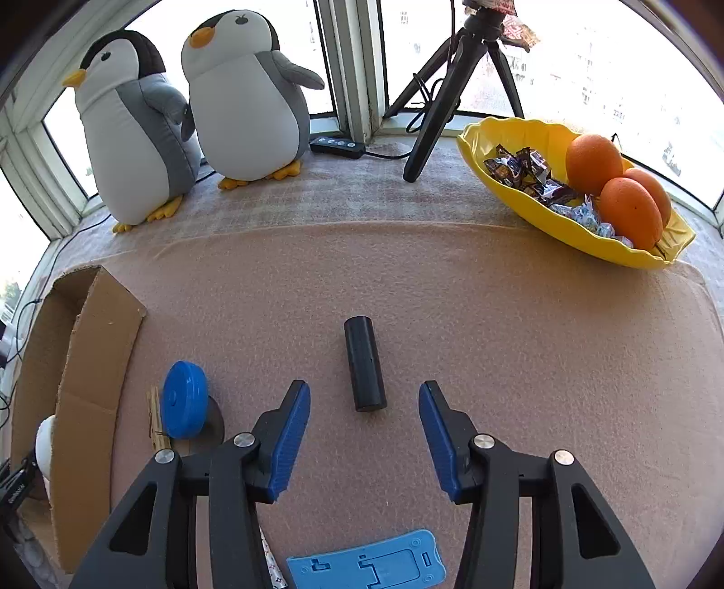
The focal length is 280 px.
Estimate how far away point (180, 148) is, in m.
0.240
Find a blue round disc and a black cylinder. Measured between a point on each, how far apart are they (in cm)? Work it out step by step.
Blue round disc: at (183, 400), depth ≈ 13.1 cm
Black cylinder: at (364, 365), depth ≈ 14.3 cm
Difference across the image ≈ 10.6 cm
Depth difference = 14.3 - 13.1 = 1.2 cm
Straight-line distance = √(difference across the image² + depth difference²) = √(10.6² + 1.2²) = 10.7 cm
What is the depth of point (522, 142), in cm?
22.6
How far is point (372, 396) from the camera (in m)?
0.135
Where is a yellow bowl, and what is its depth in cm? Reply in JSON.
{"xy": [498, 136], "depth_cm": 22.1}
